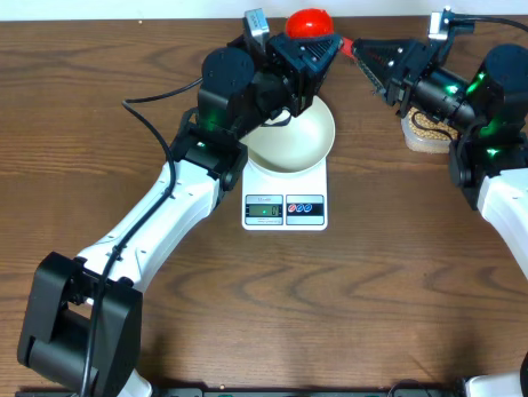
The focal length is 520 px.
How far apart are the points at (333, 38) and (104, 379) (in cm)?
48.8
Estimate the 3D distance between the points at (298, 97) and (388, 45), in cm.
13.4
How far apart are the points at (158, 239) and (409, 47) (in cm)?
39.5
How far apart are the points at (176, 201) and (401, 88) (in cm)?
30.8
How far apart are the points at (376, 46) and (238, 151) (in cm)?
23.0
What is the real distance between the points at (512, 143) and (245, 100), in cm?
32.4
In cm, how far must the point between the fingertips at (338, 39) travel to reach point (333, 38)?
1.2
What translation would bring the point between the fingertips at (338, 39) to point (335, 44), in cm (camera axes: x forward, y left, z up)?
-1.2, 0.6, -1.0
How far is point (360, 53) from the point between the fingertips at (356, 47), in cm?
2.0
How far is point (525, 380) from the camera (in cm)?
48.9
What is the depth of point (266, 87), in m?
0.626
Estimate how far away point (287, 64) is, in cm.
62.1
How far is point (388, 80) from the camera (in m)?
0.639
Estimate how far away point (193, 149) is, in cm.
59.2
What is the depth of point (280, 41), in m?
0.620
